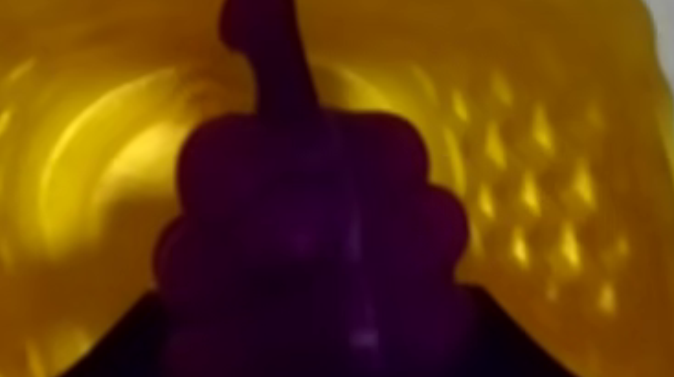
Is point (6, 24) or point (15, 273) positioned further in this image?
point (15, 273)

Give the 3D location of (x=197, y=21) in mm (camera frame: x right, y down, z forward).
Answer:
(-39, -46, 193)

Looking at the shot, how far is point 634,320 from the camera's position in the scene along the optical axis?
5.78 inches

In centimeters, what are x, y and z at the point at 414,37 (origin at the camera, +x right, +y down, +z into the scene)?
(2.2, -4.2, 19.6)

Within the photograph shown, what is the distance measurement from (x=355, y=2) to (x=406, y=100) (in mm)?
38

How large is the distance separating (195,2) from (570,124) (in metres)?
0.102

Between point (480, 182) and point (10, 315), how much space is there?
0.142 m

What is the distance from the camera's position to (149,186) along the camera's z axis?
0.216 meters

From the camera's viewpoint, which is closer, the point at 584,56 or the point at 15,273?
the point at 584,56

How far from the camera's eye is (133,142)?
215mm

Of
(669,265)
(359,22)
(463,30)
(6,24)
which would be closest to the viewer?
(669,265)

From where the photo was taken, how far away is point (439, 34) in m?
0.187

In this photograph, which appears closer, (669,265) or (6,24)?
(669,265)

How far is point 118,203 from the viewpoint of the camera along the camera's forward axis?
0.708ft

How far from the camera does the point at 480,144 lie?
19.6cm

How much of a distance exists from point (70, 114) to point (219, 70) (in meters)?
0.048

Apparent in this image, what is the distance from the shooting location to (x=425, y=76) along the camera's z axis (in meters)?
0.206

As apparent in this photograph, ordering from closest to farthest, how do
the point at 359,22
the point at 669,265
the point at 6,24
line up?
1. the point at 669,265
2. the point at 6,24
3. the point at 359,22

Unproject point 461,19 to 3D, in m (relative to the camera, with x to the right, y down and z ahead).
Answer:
(0.032, -0.043, 0.176)

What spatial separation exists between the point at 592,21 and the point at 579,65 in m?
0.012

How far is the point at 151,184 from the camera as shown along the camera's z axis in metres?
0.216

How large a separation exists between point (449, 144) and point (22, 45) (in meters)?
0.123

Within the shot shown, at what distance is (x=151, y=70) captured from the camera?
8.31 inches
